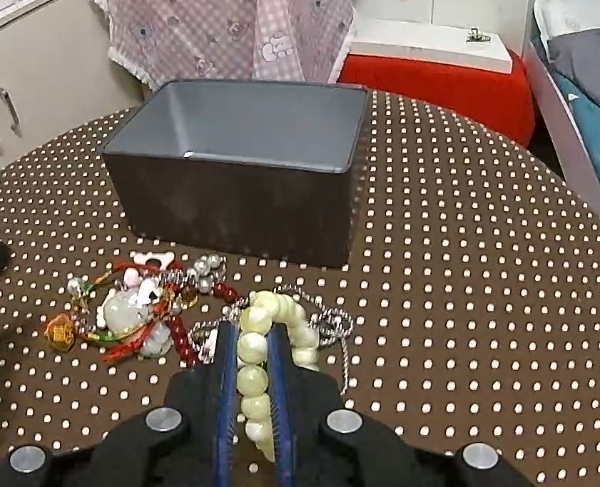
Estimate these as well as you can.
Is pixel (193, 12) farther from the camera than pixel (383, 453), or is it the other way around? Pixel (193, 12)
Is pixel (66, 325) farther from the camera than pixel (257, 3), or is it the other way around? Pixel (257, 3)
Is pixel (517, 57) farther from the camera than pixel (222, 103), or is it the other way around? Pixel (517, 57)
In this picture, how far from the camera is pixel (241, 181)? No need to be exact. About 22 cm
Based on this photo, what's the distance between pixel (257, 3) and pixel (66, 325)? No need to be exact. About 90 cm
